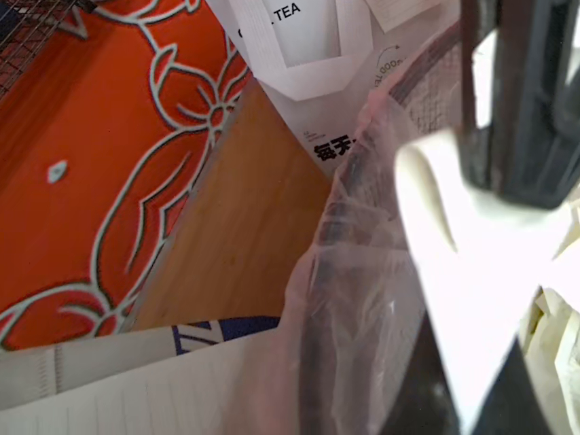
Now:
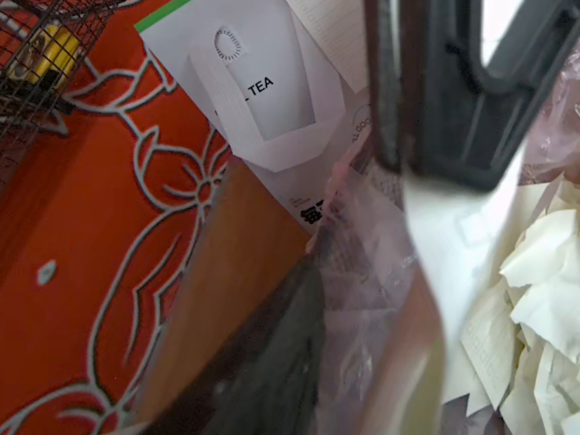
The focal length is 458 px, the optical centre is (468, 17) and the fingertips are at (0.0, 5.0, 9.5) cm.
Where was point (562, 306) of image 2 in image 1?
out of view
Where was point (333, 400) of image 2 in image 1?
[353, 339]
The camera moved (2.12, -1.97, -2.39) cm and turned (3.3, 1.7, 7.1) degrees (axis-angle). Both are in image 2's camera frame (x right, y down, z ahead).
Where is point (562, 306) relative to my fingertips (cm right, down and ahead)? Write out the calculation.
In image 1: out of view, so can't triangulate
Depth by eye ≈ 24.4 cm
Right of the camera ≈ 5.0 cm
Down from the camera ≈ 14.4 cm
Offset = (right, down, depth) − fingertips = (5.0, 14.4, 24.4) − (0.0, 5.0, 9.5) = (5.0, 9.4, 14.9) cm
Between the fingers? no
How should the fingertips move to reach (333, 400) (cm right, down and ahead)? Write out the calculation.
In image 1: (353, 339)
Lens distortion: small
Corrected for the turn = (353, 339) rotated by (-3.3, -1.7, -7.1) degrees = (378, 396)
Disparity in x = 378 − 333 = 45 px
Pixels from centre = 378 − 468 = -90 px
Depth = (focal length × move right − pixels from centre × move ahead) / disparity = (458 × 2.12 − (-90) × (-2.39)) / 45 = (970.96 − 215.1) / 45 = 755.86 / 45 = 16.8 cm
Right of the camera ≈ -5.0 cm
Down from the camera ≈ 13.2 cm
Offset = (right, down, depth) − fingertips = (-5.0, 13.2, 16.8) − (0.0, 5.0, 9.5) = (-5.0, 8.2, 7.3) cm
Between the fingers? no
